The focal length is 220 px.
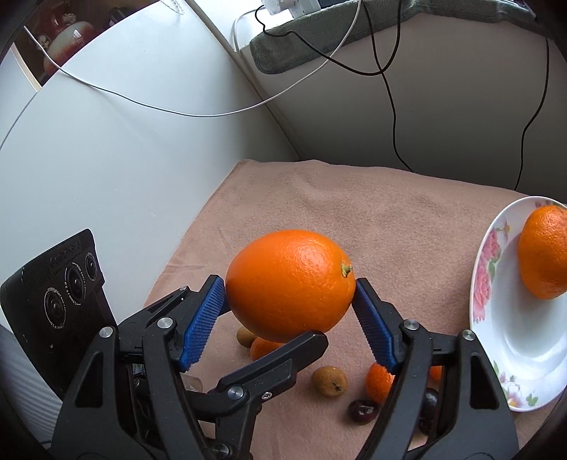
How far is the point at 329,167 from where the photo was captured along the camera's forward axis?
0.283m

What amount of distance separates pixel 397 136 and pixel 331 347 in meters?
0.332

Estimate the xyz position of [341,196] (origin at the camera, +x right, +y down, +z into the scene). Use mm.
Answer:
(65, -31, 245)

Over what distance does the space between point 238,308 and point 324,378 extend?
94 mm

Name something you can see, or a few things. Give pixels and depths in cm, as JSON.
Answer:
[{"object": "cloth", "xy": [354, 212], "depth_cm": 22.3}]

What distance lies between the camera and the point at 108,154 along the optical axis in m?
0.227

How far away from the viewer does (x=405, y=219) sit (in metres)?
0.190

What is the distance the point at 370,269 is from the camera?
0.183m

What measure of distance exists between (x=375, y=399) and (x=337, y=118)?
407 mm

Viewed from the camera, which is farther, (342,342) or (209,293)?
(342,342)

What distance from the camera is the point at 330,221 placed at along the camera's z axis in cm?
23.6

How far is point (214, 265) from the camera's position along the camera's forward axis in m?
0.288

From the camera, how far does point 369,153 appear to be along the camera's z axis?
0.388 metres

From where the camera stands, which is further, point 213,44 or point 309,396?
point 213,44

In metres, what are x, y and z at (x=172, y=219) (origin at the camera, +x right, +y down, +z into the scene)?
(-0.188, -0.008, 0.333)

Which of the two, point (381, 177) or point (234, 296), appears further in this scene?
point (381, 177)

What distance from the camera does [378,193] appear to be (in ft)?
0.722

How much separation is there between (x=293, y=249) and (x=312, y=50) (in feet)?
1.068
